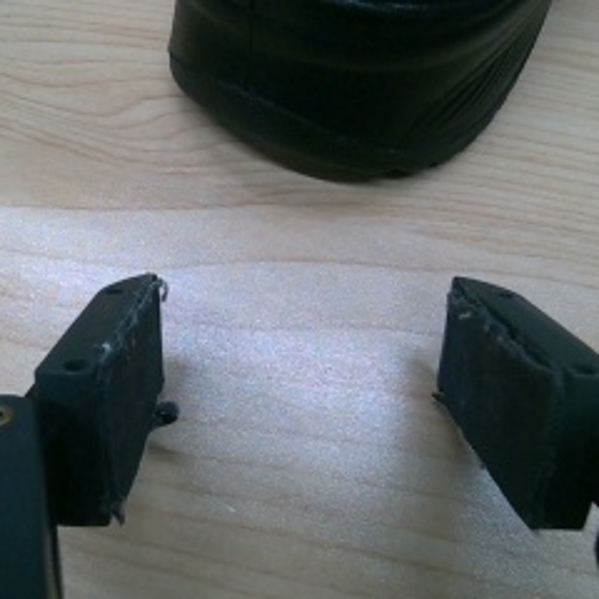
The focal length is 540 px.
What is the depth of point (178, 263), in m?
0.122
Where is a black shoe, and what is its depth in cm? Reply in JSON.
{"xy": [360, 83], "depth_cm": 11.3}
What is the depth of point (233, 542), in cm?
9.4
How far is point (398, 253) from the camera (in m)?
0.124
